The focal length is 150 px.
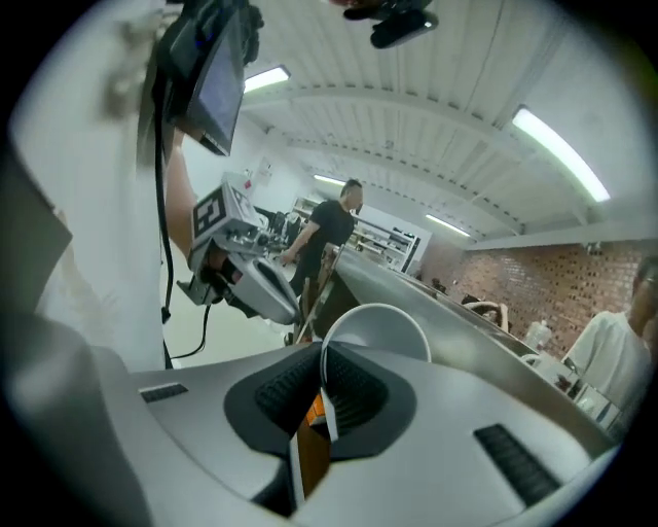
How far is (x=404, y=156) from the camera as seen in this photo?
2086mm

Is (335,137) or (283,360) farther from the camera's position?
(335,137)

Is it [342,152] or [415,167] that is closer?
[415,167]

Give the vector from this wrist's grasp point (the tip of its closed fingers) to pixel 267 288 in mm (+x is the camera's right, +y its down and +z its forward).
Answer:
(-59, -25, 54)

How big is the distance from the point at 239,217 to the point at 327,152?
3.374 metres

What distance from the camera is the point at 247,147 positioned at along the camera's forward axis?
2473mm

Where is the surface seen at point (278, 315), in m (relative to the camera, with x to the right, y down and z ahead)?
(-0.056, 0.058, 0.162)

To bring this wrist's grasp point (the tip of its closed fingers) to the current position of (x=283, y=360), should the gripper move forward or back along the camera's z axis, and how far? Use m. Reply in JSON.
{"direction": "back", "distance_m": 0.030}

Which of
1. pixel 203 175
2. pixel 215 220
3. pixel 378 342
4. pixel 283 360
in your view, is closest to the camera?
pixel 283 360

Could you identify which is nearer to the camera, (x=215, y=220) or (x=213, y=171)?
(x=215, y=220)

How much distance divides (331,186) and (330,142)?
1.306 meters

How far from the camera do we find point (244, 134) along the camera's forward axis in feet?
7.462

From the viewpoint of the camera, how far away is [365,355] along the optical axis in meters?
0.084

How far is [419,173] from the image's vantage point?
216.5 cm

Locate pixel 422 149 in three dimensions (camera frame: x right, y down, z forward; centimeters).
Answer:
(132.0, -159.4, 171.2)

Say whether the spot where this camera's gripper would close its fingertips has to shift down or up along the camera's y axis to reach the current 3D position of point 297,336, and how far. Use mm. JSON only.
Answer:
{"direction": "down", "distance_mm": 254}

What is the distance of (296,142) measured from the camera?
2976mm

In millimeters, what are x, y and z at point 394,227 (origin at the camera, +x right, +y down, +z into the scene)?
(1561, -824, 3479)

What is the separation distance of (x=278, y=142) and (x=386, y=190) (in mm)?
2733

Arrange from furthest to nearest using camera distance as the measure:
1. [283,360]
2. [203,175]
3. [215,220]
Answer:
1. [203,175]
2. [215,220]
3. [283,360]

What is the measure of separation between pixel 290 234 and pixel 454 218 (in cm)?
369.6

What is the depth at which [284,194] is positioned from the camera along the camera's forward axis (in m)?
3.748

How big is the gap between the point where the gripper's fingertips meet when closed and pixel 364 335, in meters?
0.043

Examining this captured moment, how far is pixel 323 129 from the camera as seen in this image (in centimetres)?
224.5

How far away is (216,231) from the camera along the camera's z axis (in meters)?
0.155

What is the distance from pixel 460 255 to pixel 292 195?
4633mm

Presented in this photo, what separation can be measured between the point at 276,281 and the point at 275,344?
4.390 feet
